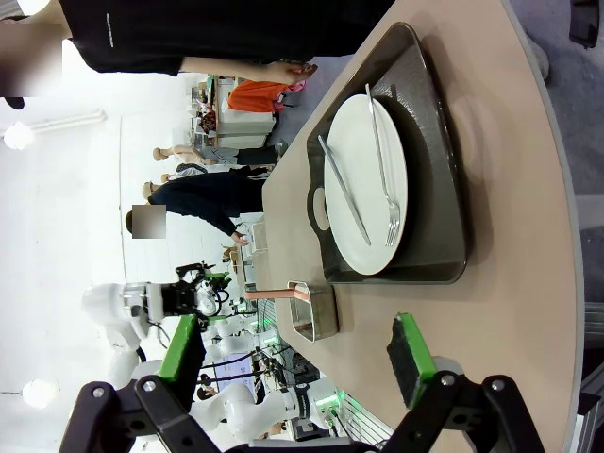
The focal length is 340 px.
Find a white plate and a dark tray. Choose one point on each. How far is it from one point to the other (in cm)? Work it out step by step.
White plate: at (351, 141), depth ≈ 51.1 cm
Dark tray: at (430, 257), depth ≈ 37.6 cm
Difference in the image plane ≈ 18.5 cm
Depth difference = 51.1 - 37.6 = 13.5 cm
Distance = √(difference in the image plane² + depth difference²) = √(18.5² + 13.5²) = 22.9 cm
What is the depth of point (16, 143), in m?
3.409
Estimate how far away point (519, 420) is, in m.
0.074
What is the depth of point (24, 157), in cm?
355.5
